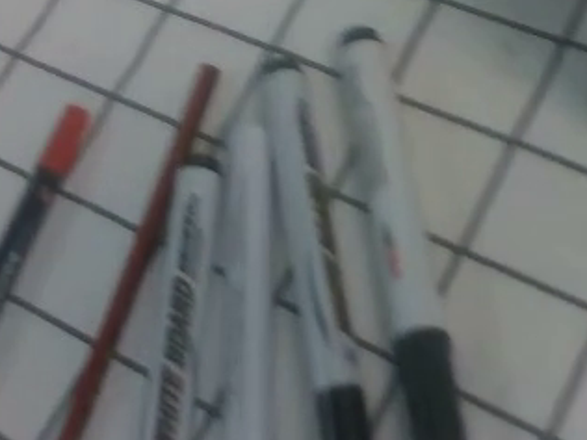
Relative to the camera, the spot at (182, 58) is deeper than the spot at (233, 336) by 5.9 centimeters.
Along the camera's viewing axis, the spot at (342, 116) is 37.7 centimeters out.
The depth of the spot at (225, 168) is 38.4 centimeters.
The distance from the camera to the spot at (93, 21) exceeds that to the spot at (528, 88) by 5.9 centimeters.
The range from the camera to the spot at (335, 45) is 38.8 centimeters.
